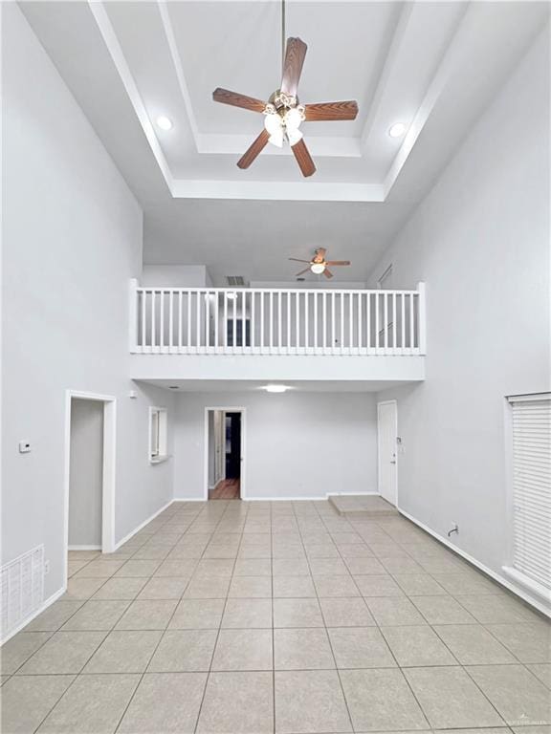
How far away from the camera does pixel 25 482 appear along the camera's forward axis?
3.04m

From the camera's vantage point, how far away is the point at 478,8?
10.2ft

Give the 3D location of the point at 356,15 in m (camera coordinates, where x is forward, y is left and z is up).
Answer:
(3.51, -0.71, 3.10)

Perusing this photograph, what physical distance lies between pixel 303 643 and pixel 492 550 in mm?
2108

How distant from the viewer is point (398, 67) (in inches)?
151

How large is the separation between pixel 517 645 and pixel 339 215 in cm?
558

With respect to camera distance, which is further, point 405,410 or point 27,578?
point 405,410

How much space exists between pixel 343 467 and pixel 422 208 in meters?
4.84

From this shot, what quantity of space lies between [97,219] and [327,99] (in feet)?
9.67

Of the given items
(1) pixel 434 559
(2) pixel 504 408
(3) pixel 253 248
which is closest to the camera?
(2) pixel 504 408

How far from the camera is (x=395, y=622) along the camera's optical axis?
3.08 meters

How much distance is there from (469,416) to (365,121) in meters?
3.65

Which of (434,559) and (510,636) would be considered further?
(434,559)

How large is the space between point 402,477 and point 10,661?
5.34 meters

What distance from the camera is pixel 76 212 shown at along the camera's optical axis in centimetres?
388

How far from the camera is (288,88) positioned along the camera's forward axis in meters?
3.16

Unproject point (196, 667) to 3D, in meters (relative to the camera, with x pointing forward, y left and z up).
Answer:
(2.54, 0.50, -1.93)

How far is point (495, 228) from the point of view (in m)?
3.80

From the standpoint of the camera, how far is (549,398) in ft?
10.00

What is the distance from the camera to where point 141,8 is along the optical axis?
3.21 m

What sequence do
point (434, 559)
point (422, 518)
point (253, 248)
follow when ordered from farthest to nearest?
point (253, 248), point (422, 518), point (434, 559)

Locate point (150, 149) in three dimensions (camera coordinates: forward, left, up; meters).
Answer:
(4.58, 1.44, 2.51)

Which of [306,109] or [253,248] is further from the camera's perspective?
[253,248]
